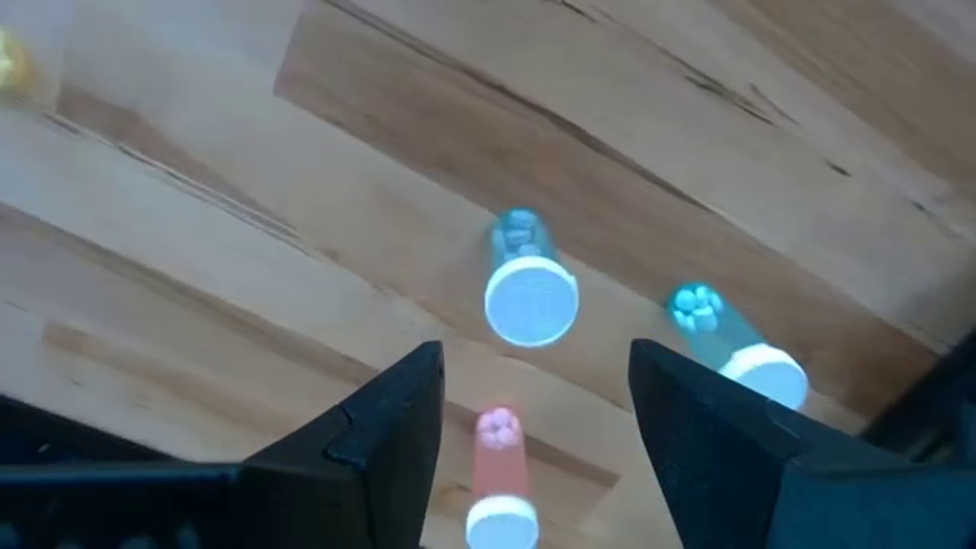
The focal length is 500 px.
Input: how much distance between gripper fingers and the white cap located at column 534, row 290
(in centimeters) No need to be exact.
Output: 3cm.
